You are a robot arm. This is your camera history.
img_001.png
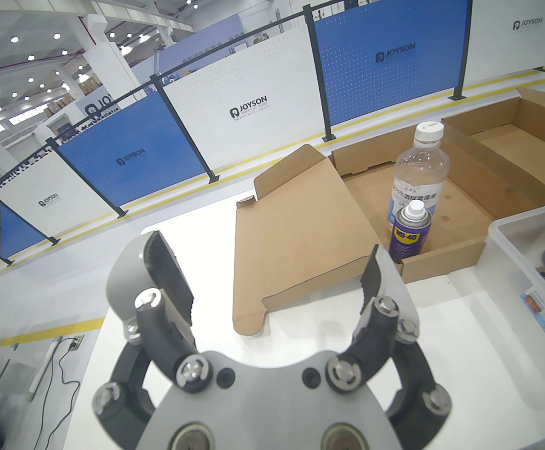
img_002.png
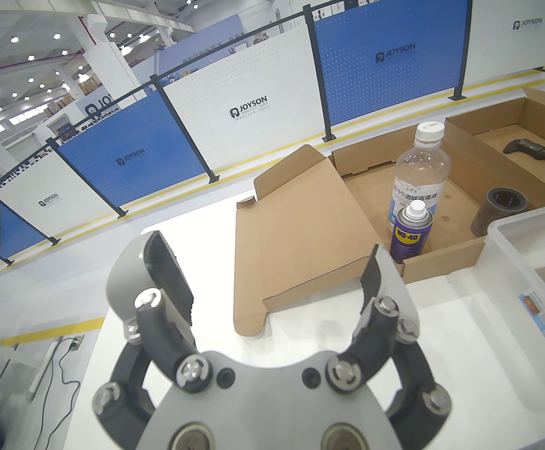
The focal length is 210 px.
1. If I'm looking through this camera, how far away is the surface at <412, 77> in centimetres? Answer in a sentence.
The depth is 197 centimeters.
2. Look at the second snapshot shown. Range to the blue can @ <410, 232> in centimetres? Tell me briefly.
26 centimeters, roughly.
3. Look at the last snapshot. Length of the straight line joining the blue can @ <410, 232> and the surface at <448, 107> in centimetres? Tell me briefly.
Looks like 284 centimeters.
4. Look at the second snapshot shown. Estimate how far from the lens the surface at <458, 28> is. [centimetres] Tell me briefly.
Somewhere near 164 centimeters.
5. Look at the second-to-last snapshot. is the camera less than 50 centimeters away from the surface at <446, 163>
yep
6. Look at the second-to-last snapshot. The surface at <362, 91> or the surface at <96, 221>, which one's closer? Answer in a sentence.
The surface at <362, 91> is closer.
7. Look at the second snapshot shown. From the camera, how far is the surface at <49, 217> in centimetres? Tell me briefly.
Roughly 283 centimeters from the viewpoint.
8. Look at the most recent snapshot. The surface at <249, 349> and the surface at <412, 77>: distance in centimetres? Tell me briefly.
About 287 centimeters.
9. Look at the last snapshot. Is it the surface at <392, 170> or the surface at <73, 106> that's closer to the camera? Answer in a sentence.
That would be the surface at <392, 170>.
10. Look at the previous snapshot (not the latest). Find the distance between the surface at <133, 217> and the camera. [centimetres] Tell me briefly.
Close to 261 centimeters.
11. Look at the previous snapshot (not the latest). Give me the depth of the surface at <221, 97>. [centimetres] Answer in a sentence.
The surface at <221, 97> sits about 200 centimeters away.
